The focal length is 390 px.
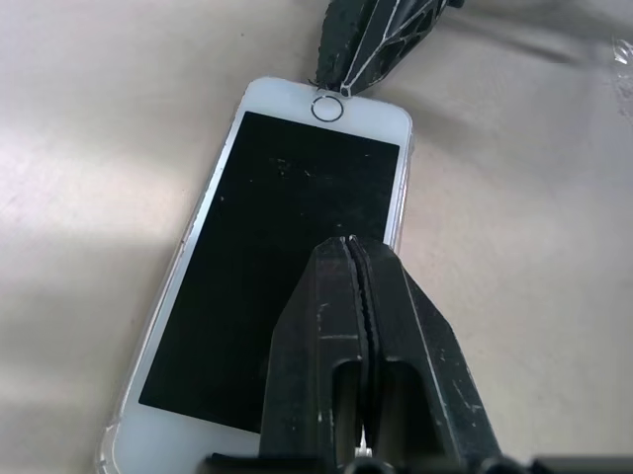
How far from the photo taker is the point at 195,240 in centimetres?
10.9

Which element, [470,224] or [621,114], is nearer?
[470,224]

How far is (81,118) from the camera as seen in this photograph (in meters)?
0.126

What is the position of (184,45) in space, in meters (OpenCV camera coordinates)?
(-0.048, -0.071, 0.141)

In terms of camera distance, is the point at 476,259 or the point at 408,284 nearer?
the point at 408,284

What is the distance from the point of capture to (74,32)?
0.142m

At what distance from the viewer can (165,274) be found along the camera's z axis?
10.6cm

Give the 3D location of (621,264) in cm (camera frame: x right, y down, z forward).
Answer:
(9.3, 0.8, 11.7)

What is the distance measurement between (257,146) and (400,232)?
0.164 feet

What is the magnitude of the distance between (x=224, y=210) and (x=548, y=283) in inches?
3.80

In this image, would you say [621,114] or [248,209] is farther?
[621,114]

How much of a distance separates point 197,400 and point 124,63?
11.7 cm

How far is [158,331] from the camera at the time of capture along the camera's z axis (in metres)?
0.099

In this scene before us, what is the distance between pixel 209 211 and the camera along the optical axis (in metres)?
0.112

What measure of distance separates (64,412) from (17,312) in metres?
0.029

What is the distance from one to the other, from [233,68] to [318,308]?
0.355 ft

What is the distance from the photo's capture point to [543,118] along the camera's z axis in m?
0.141

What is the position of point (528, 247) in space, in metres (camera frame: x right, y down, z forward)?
(0.064, 0.003, 0.118)

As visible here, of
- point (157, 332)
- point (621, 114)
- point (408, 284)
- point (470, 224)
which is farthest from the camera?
point (621, 114)

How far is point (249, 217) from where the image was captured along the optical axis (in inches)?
4.36

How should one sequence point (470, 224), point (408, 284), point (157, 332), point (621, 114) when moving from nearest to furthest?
point (408, 284) → point (157, 332) → point (470, 224) → point (621, 114)

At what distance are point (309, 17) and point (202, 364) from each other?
0.443 ft

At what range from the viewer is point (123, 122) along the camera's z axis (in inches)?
4.98
